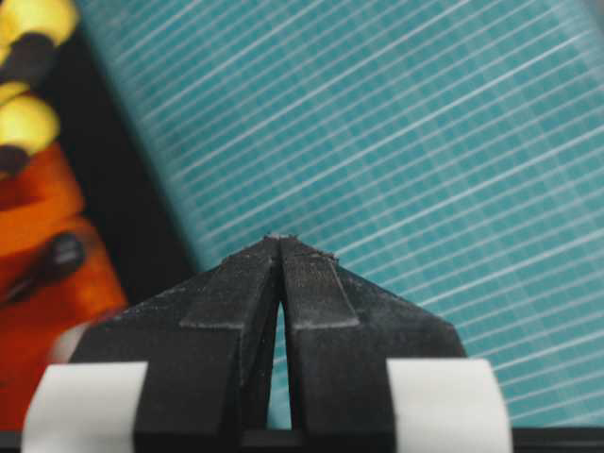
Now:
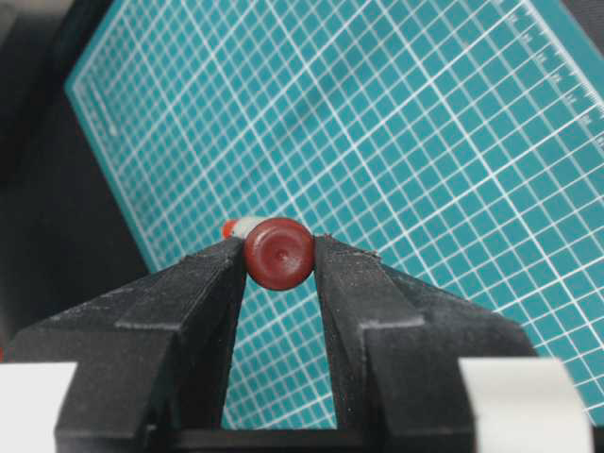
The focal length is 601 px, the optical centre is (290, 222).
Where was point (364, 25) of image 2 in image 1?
out of view
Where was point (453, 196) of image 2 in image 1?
[491, 82]
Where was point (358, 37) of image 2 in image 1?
out of view
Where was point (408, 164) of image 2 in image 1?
[455, 55]
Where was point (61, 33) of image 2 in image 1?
out of view
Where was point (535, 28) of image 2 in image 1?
out of view
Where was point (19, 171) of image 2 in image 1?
out of view
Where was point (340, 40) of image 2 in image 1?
out of view
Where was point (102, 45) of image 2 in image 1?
out of view
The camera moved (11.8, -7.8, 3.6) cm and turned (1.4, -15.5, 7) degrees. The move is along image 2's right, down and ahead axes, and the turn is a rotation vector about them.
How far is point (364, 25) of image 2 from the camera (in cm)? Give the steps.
In image 1: out of view, so can't triangulate
Estimated depth ≈ 28.1 cm
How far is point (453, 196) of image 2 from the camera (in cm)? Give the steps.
In image 1: (491, 82)
Lens distortion: small
Without the rotation = (491, 82) rotated by (-1.4, 15.5, -7) degrees = (671, 42)
Shift in x = 671 - 453 = 218 px
Pixels from centre = 671 - 290 = 381 px
Depth = (focal length × move right - pixels from centre × move ahead) / shift = (601 × 11.8 - 381 × 3.6) / 218 = (7091.8 - 1371.6) / 218 = 5720.2 / 218 = 26.2 cm
